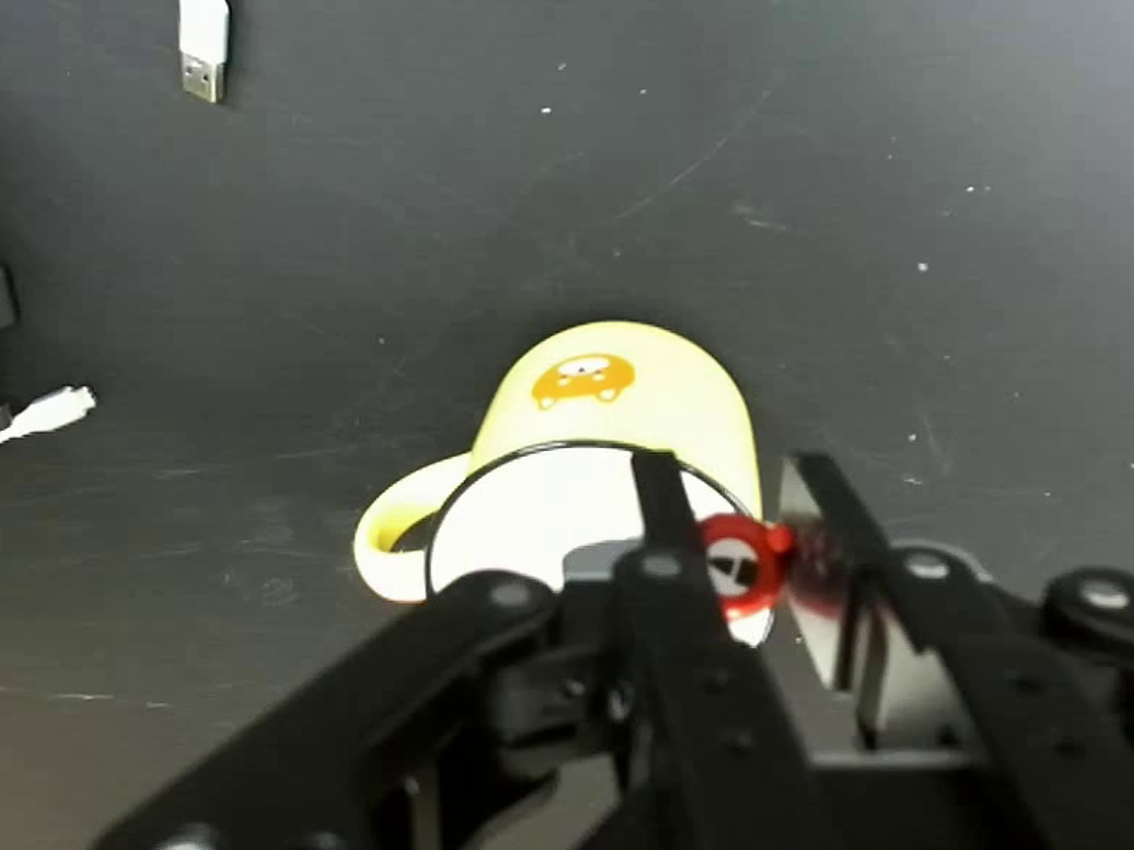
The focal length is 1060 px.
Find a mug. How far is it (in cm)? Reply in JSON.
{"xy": [617, 389], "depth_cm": 29.0}
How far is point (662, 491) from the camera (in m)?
0.152
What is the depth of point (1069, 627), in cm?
11.8
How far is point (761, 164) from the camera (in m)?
0.308
